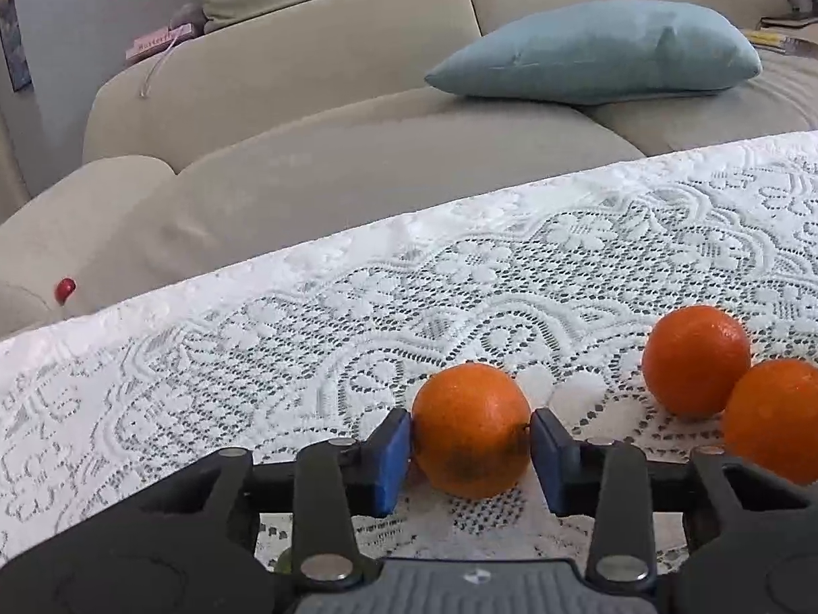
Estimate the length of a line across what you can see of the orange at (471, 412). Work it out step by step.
Physical size ≈ 4.5 cm
Edges: (471, 362), (471, 500)
Size in the image = 500 - 362 = 138 px
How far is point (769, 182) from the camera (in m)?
0.35
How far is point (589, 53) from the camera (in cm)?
57.8
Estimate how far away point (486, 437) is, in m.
0.14
